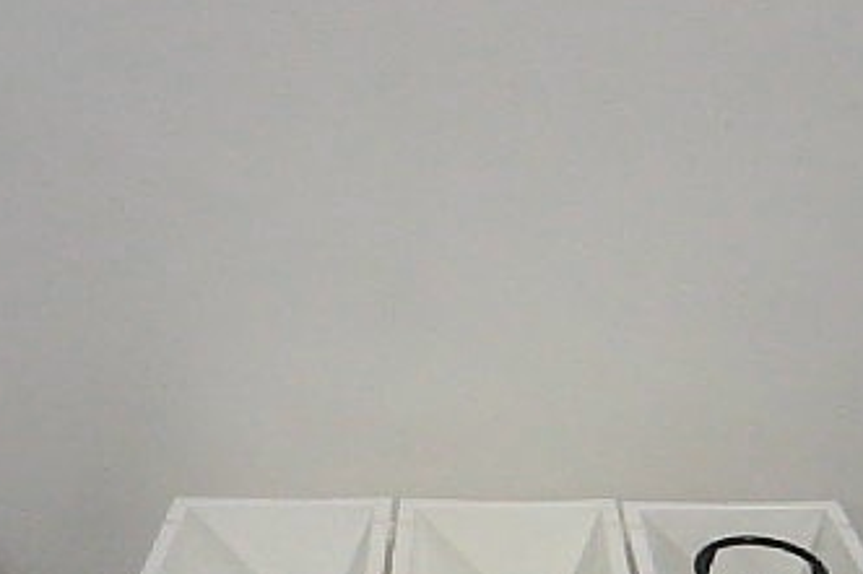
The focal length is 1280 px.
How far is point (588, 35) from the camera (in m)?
0.833
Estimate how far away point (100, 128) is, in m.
0.857
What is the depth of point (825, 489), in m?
0.963
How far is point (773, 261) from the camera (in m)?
0.893
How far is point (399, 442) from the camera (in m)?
0.952
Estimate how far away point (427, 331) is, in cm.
91.7
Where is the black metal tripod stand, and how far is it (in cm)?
(703, 567), 90.0 cm
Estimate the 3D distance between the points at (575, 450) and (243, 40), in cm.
36.8
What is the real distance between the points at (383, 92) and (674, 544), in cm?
36.7
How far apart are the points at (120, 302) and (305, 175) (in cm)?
16.1
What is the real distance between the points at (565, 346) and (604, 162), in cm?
13.4
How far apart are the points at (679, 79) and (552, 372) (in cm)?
22.1
